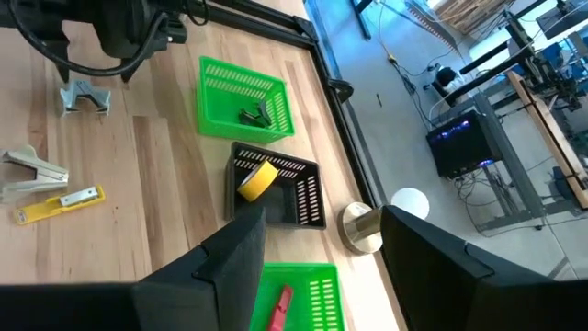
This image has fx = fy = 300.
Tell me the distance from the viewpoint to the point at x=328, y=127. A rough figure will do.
642 millimetres
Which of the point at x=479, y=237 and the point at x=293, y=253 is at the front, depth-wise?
the point at x=293, y=253
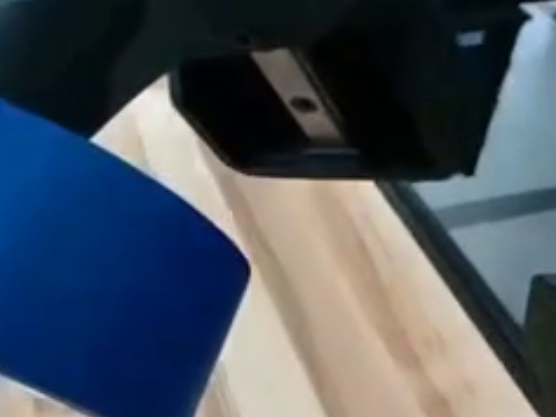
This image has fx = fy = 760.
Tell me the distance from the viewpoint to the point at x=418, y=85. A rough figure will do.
150 millimetres
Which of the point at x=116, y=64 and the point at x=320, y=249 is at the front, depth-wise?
the point at x=116, y=64
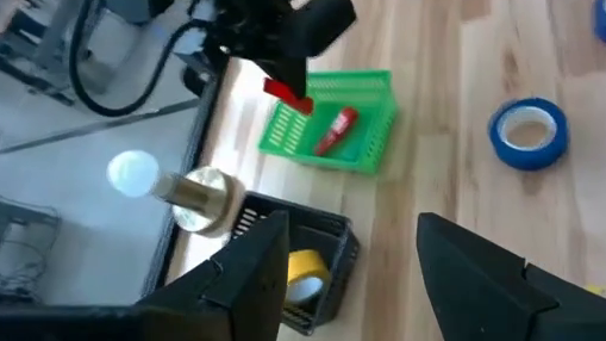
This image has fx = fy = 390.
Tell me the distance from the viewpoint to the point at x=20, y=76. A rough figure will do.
3527 millimetres
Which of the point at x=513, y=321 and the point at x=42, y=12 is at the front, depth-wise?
the point at x=513, y=321
